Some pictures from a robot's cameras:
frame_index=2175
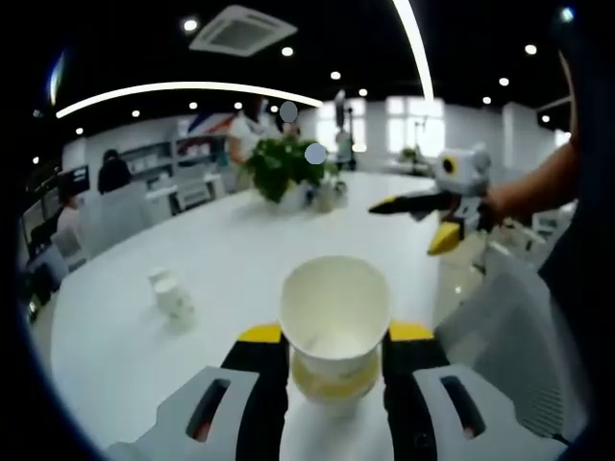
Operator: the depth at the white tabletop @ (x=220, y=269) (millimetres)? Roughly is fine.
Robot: Around 436 millimeters
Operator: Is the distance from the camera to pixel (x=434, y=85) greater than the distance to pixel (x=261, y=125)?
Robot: Yes
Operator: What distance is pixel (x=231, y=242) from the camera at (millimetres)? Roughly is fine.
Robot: Around 573 millimeters
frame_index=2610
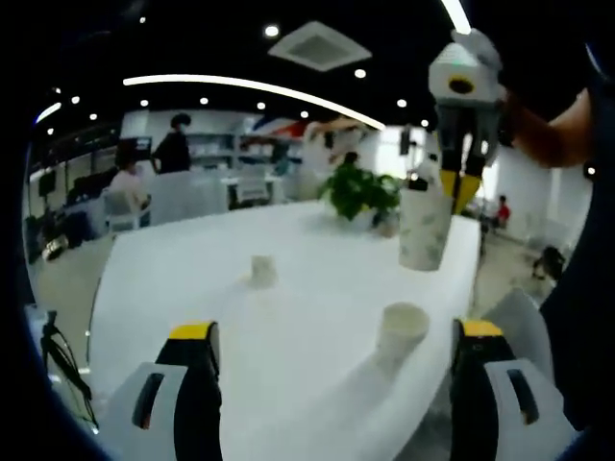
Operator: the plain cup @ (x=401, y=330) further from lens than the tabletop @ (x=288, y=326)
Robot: No
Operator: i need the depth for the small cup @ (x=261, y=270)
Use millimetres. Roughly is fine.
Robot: Around 452 millimeters
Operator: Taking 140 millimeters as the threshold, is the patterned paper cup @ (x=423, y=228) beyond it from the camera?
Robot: Yes
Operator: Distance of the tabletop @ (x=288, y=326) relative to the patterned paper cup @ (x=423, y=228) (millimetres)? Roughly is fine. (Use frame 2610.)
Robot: Around 297 millimeters
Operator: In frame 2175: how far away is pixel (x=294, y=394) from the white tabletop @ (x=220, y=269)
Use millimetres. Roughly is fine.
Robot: Around 348 millimeters
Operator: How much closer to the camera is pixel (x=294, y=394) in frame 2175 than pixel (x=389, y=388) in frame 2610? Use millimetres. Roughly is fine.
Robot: 52 millimeters
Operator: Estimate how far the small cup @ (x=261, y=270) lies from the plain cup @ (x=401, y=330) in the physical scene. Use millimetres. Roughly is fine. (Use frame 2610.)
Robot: Around 335 millimeters
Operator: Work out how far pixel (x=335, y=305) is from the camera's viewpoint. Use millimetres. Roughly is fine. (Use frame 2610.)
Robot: Around 435 millimeters
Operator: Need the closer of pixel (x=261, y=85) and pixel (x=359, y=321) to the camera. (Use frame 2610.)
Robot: Pixel (x=359, y=321)
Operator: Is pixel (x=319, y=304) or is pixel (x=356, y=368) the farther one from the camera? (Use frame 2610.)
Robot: Pixel (x=319, y=304)
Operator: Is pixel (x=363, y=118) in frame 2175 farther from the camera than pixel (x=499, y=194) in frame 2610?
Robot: Yes
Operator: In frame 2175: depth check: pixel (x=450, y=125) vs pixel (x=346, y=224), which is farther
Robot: Pixel (x=450, y=125)
